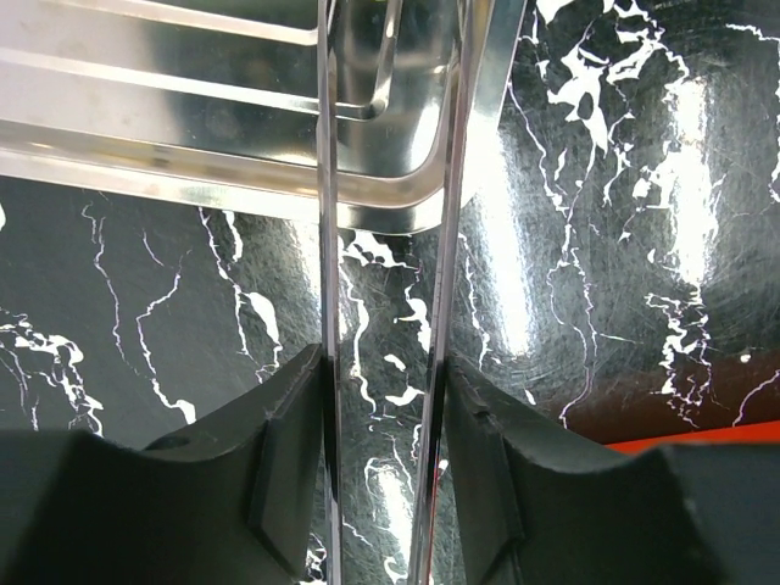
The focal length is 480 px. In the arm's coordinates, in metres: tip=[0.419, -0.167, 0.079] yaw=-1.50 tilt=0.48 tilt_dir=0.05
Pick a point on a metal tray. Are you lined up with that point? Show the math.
Metal tray: pixel (172, 100)
Where the gripper would land: (386, 285)
Offset right in the picture ≈ -0.082 m
Offset up in the picture ≈ 0.075 m
Picture right, in the arm's axes = (cos(yaw), sin(yaw)) = (cos(-1.50), sin(-1.50)) = (0.071, -0.997)
Picture up, in the arm's axes = (-sin(yaw), cos(yaw)) = (0.997, 0.071)
Move = offset right × picture right + offset up × picture up = -0.082 × (0.071, -0.997) + 0.075 × (0.997, 0.071) = (0.069, 0.087) m
New position = tip + move = (0.419, -0.167) + (0.069, 0.087) = (0.488, -0.080) m
Length of the move = √(0.069² + 0.087²) = 0.111 m
Lined up (within 0.02 m)? 0.111 ≥ 0.02, so no
